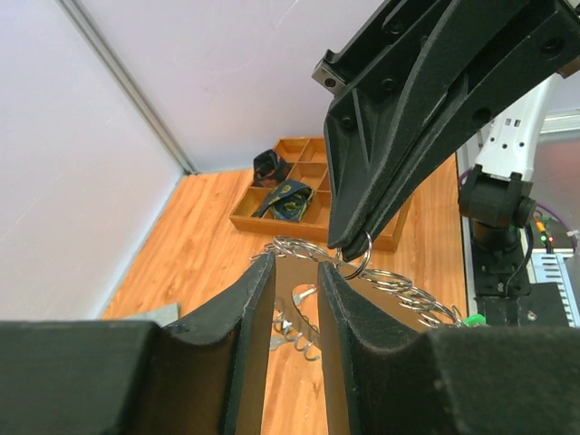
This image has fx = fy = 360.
**Depth-wise, pixel (324,323) or pixel (87,51): which comes first? Answer in a sentence.**
The closer one is pixel (324,323).

**Distance of pixel (63,270) from the lens? Tell me briefly.**
Estimated at 70.5 cm.

**What distance is there between pixel (263,24) and pixel (324,323)? Tell me briefly.**
Roughly 72.0 cm.

**What's the z-distance of pixel (263,24) from the camera? Answer in a sentence.**
The camera is 69.0 cm from pixel (263,24).

**Work out how far pixel (540,108) is from the camera's viewpoint. Tell me briefly.**
Looks like 43.1 cm.

**Can you tell if pixel (209,225) is more than 200 cm away from the camera?**
No.

**If you stretched a string from pixel (419,66) straight to pixel (63,270), how long would it be? Answer in a sentence.**
I get 78.5 cm.

